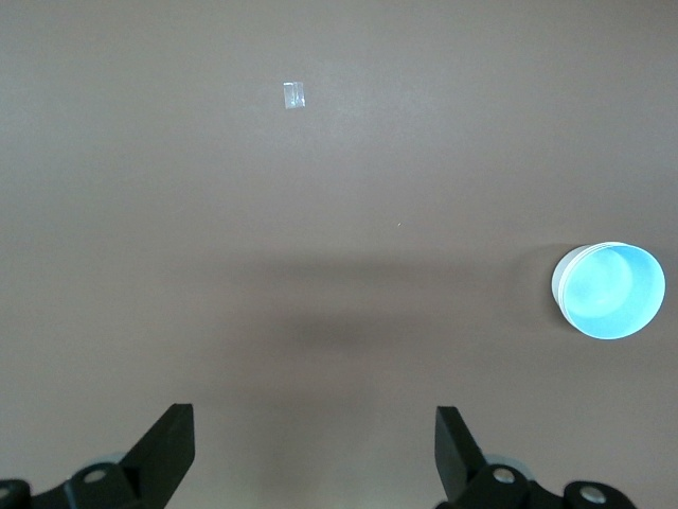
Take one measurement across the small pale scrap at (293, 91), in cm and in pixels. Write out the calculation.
True span ~ 3.2 cm
Edges: (293, 82), (295, 108)
Span in pixels = sqrt((295 - 293)**2 + (108 - 82)**2) = 26 px
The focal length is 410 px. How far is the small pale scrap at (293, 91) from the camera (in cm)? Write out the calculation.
Depth = focal length * true span / span in pixels = 410 * 3.2 / 26 = 50.5 cm
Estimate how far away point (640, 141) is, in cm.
50.9
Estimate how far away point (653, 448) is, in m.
0.602
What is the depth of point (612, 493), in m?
0.094
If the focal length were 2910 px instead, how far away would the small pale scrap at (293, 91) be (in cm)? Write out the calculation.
Depth = focal length * true span / span in pixels = 2910 * 3.2 / 26 = 358.2 cm
